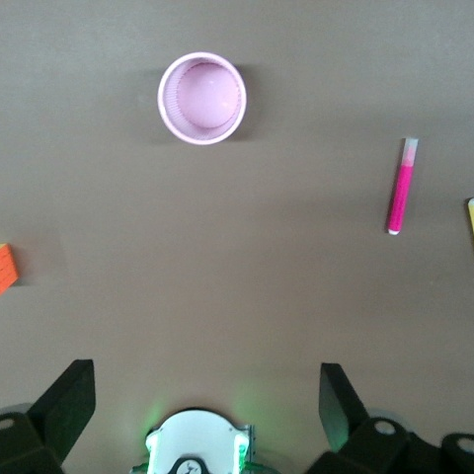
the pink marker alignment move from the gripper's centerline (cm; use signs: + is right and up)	[+23.9, +7.3]
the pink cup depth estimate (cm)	46.6
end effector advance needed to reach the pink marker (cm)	36.6
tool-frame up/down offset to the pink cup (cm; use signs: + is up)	+22.1
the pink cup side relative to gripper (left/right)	left
